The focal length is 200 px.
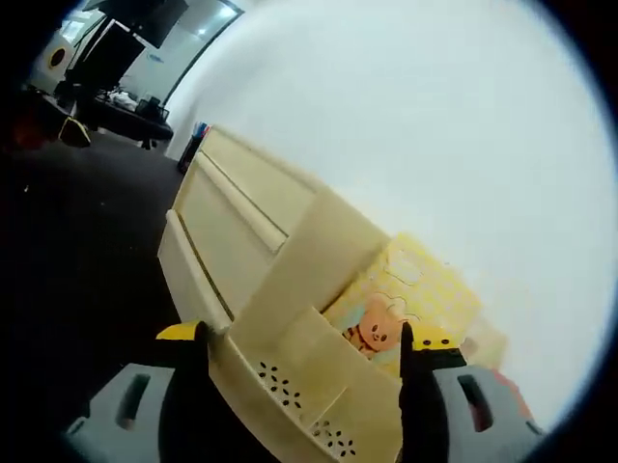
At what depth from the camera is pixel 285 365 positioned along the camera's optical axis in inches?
5.78

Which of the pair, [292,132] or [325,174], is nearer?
[325,174]

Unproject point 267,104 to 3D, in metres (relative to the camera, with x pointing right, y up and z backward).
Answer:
(-0.100, 0.329, -0.453)

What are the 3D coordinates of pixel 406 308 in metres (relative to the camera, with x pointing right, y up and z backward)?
(0.086, -0.066, -0.153)

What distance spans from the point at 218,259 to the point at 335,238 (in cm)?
6.9

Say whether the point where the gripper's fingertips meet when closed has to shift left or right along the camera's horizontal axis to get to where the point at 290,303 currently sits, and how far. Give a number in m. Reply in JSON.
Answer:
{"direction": "left", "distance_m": 0.022}

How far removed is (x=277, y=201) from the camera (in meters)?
0.09

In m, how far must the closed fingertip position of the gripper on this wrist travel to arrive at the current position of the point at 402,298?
0.08

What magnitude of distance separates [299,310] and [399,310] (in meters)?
0.09

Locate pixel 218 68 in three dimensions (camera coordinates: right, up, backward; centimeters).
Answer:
(-49.8, 92.9, -80.4)

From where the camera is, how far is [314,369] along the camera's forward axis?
134 mm

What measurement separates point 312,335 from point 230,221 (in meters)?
0.10

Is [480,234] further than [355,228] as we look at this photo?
Yes

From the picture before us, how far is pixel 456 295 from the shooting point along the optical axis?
134 mm

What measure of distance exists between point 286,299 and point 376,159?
0.833ft

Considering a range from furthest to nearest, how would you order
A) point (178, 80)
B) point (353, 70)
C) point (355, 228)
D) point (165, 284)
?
point (178, 80) → point (353, 70) → point (165, 284) → point (355, 228)

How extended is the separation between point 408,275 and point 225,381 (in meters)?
0.17

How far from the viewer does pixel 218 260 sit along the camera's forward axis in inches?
4.42

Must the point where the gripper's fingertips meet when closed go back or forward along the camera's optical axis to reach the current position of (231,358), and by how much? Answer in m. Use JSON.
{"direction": "back", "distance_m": 0.032}

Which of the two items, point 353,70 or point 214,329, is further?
point 353,70

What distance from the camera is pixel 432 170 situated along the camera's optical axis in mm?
237

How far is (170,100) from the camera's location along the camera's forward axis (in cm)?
140.9

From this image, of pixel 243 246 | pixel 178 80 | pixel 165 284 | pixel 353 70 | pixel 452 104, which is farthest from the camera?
pixel 178 80

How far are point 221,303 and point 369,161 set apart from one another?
27.8 centimetres

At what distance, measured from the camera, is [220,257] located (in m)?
0.11

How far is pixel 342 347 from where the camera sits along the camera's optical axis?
0.421ft

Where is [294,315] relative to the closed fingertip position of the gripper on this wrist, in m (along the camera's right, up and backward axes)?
(-0.020, -0.007, -0.015)
